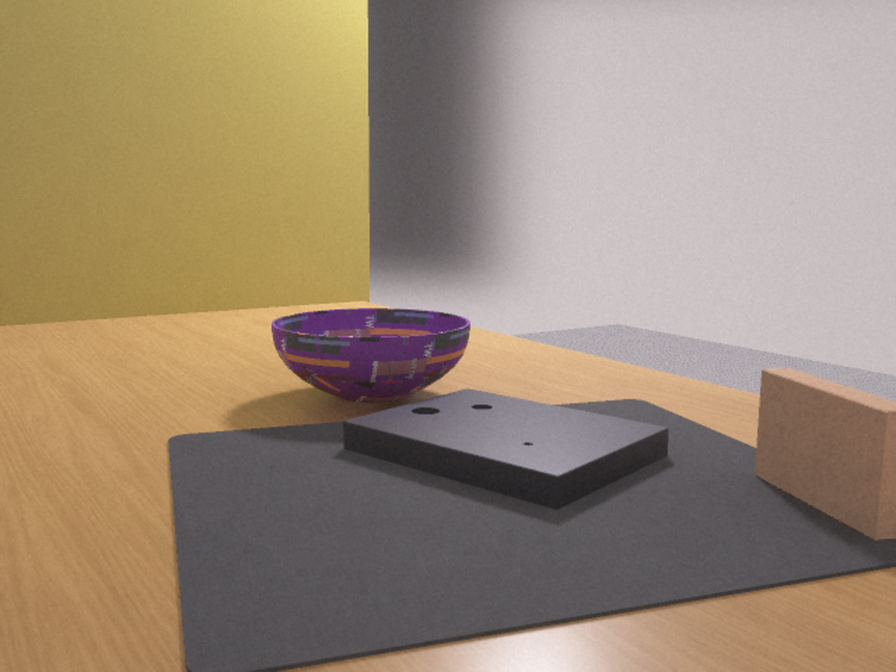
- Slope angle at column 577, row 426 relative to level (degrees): 0 deg
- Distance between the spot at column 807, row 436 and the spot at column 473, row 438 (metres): 0.203 meters
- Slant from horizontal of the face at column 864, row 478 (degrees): 90 deg
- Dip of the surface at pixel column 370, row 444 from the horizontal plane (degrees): 90 deg
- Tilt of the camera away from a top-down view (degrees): 80 deg
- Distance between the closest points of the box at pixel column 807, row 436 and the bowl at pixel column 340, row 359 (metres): 0.258 meters
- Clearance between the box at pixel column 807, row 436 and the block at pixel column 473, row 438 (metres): 0.062 meters
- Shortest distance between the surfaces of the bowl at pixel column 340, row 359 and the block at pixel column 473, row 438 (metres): 0.029 meters
